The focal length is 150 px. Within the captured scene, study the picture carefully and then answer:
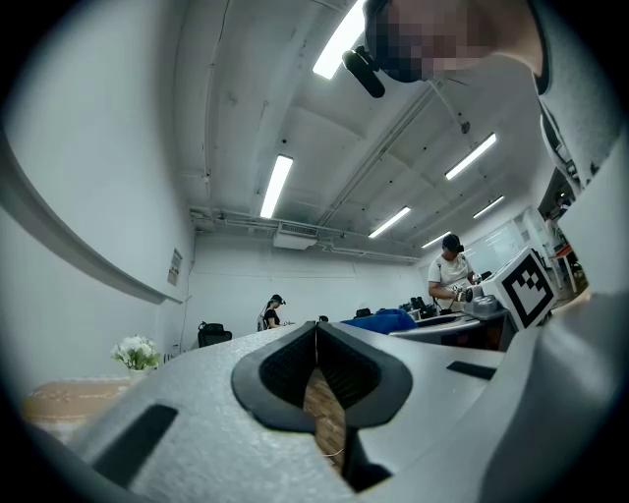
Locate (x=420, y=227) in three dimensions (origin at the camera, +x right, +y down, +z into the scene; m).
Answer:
(4.235, -0.860, 5.175)

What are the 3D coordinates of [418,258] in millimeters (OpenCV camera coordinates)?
(4730, 461, 5948)

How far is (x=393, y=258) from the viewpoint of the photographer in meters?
5.56

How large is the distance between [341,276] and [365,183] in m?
2.60

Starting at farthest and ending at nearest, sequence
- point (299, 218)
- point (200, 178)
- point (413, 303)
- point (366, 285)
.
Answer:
1. point (413, 303)
2. point (366, 285)
3. point (299, 218)
4. point (200, 178)

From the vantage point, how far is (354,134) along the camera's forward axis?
6.314 ft

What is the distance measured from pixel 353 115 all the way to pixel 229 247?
3.47 meters

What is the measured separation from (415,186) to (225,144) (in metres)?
4.14

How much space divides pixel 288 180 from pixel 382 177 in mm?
2045

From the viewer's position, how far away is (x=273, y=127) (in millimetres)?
1599

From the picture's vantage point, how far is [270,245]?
365.2cm

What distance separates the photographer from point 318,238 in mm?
3806

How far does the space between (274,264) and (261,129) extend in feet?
9.06

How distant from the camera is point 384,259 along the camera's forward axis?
5.59m

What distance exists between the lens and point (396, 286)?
17.287 ft

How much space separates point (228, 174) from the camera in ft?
6.86

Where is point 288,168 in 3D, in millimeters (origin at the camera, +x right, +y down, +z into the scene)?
(-328, -1015, 1717)

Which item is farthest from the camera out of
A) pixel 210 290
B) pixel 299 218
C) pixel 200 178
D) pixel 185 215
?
pixel 299 218

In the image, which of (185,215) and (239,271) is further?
(239,271)

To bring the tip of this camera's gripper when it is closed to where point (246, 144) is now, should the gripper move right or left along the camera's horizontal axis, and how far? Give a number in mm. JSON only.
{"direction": "left", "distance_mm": 982}

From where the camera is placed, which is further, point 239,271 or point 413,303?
point 413,303

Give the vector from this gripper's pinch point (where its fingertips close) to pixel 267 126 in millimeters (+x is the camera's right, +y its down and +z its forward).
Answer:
(-624, -1676, 1466)

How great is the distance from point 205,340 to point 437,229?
26.758 feet

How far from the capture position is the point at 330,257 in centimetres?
436.5

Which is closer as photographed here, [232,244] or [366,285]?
[232,244]

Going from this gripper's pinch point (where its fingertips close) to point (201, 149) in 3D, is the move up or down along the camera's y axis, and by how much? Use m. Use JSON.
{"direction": "up", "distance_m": 1.374}

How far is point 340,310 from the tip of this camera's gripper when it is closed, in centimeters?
404.2
